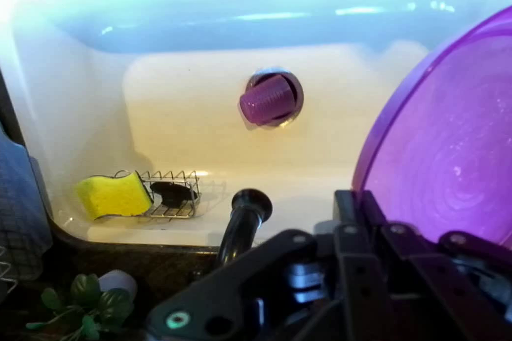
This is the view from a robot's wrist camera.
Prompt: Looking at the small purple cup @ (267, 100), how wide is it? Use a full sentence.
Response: The small purple cup @ (267, 100) is approximately 7.2 cm in width.

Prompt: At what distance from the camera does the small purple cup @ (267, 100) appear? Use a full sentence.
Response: The small purple cup @ (267, 100) lies at roughly 66.9 cm from the camera.

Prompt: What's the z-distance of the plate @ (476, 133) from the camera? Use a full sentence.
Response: The distance between the lens and the plate @ (476, 133) is 19.7 cm.

